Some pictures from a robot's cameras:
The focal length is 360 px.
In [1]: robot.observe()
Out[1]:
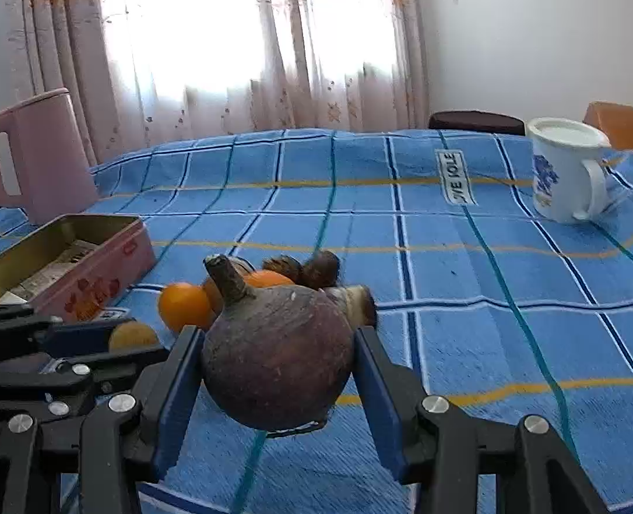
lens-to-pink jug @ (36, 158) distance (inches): 16.6
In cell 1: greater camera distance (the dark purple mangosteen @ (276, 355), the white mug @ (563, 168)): white mug
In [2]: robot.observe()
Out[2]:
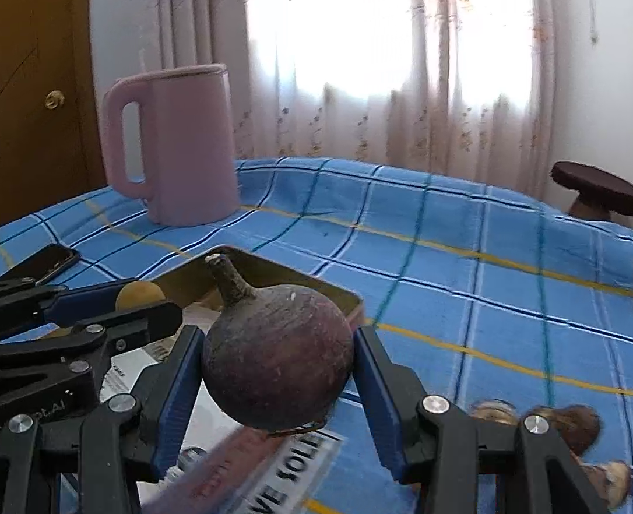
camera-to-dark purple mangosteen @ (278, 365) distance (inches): 3.6
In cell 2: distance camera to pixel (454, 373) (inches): 9.4
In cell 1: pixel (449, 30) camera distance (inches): 79.6
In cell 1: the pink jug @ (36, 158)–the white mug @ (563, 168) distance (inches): 28.0
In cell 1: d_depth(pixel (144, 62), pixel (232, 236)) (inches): 25.2
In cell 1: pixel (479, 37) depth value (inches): 75.4
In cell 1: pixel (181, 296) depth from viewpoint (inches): 8.7
